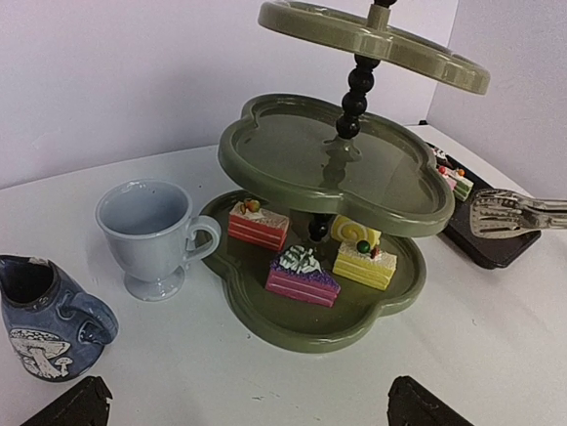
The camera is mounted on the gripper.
Question: Coming at the yellow cake at (355, 266) from the same side as the red cake at (256, 225): is that the right or left in the camera image?
Answer: Left

Question: To group a napkin with the white cup at (149, 205), which side of the photo, right or left, should it be placed on?
Answer: Left

Question: If an outpainting tool extended the scene outward past the white cup at (149, 205), away from the purple-and-pink cake at (297, 277), which border would grow, left or right?
Answer: Left

Question: Measuring how far the yellow cake at (355, 266) is from the red cake at (256, 225), with the tape's end hooked on the red cake at (256, 225), which way does the tape run across the photo: left or right?
Answer: Right

